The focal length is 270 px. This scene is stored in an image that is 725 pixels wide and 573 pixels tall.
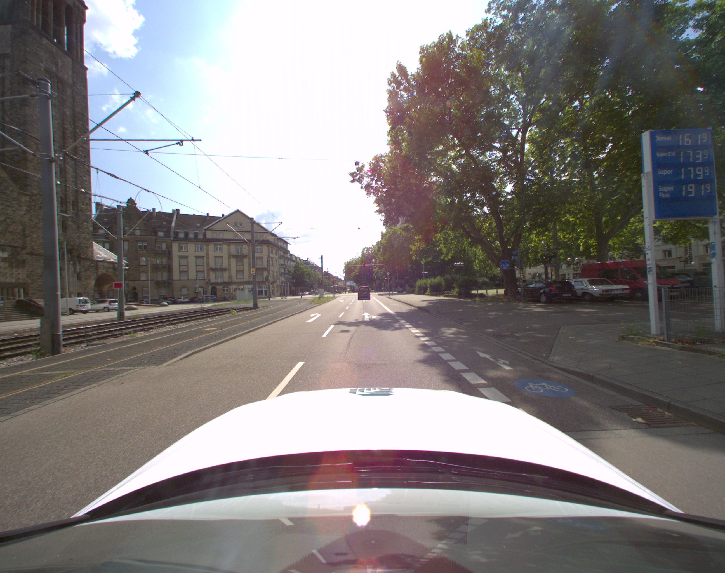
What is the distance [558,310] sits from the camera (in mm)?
12476

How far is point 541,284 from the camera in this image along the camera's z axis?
17.0 m

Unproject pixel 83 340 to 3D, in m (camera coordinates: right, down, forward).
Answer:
(-11.55, 2.22, 11.05)

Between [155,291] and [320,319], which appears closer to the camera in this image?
[320,319]

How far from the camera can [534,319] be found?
385 inches

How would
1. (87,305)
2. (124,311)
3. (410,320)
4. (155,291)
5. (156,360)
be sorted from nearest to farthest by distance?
(156,360) < (410,320) < (87,305) < (124,311) < (155,291)

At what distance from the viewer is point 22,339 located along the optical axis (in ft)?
38.8

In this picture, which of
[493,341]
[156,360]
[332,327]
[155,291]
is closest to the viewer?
[156,360]

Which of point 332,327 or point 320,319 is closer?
point 332,327

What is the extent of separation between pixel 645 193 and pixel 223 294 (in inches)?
3110

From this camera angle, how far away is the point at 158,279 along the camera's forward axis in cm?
6557

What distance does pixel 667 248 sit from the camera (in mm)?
54597

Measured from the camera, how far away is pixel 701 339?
5.26 m

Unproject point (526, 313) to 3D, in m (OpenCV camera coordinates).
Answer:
(6.88, 1.23, 11.72)

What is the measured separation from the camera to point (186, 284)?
67.9 metres

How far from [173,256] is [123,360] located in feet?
245

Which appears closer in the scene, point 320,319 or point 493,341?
point 493,341

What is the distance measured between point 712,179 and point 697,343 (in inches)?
142

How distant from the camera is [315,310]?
1978 centimetres

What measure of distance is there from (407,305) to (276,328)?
14.7 m

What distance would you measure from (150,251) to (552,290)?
80.1 m

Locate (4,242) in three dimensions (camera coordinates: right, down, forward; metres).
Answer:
(-37.00, -4.31, 27.64)

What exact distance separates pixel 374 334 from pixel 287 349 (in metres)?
3.00
